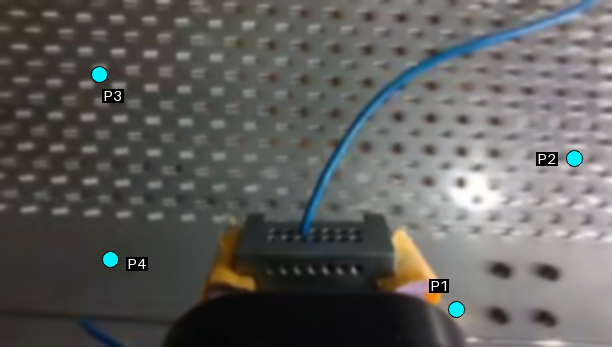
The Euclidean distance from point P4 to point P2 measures 29.8 centimetres.
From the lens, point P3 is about 27.5 centimetres away.
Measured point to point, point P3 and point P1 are 26.7 centimetres apart.
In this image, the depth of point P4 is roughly 28.2 centimetres.
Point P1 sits 28.4 centimetres from the camera.
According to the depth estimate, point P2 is 27.9 centimetres from the camera.
